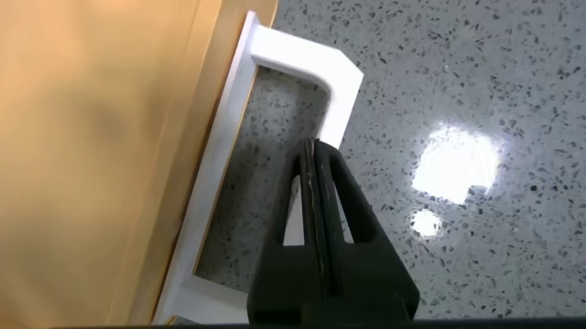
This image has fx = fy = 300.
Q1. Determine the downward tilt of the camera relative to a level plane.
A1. 84°.

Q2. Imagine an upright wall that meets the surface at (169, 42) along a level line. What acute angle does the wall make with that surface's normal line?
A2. 1°.

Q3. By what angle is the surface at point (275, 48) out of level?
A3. 4°.

